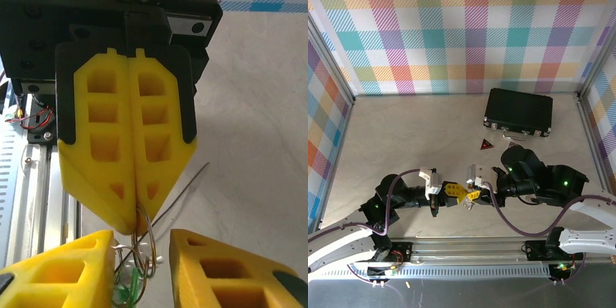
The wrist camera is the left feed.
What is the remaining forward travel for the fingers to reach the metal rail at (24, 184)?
The metal rail at (24, 184): 26.7 centimeters.

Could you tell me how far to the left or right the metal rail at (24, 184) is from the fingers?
It comes to 17.2 centimeters left.

